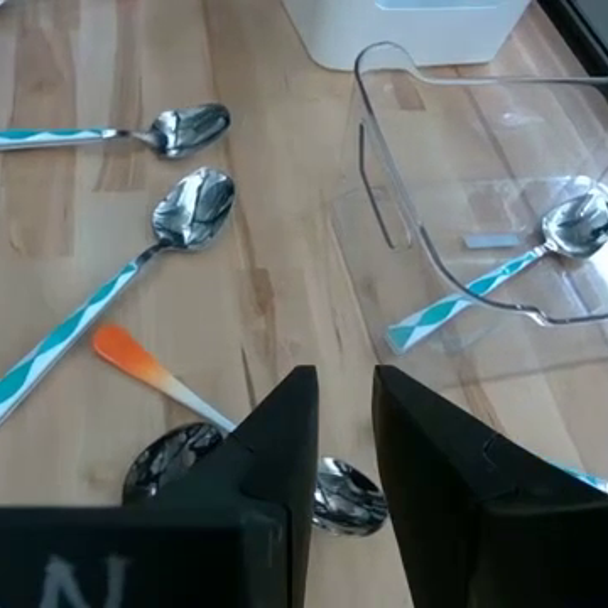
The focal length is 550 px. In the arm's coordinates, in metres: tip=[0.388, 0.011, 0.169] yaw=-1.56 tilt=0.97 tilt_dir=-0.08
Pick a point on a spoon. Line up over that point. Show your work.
Spoon: pixel (193, 210)
Going straight down, the gripper lands at: (278, 554)
Gap right in the picture ≈ -0.057 m
Gap up in the picture ≈ 0.179 m
Picture right, in the arm's axes = (cos(yaw), sin(yaw)) = (cos(-1.56), sin(-1.56)) = (0.011, -1.000)
Picture up, in the arm's axes = (-sin(yaw), cos(yaw)) = (1.000, 0.011)
Move = gap right · picture right + gap up · picture up = -0.057 · (0.011, -1.000) + 0.179 · (1.000, 0.011) = (0.178, 0.059) m
Target = tip + move = (0.388, 0.011) + (0.178, 0.059) = (0.566, 0.070) m
Distance to move = √(0.178² + 0.059²) = 0.188 m
Lined up before the move (within 0.02 m)? 0.188 ≥ 0.02, so no
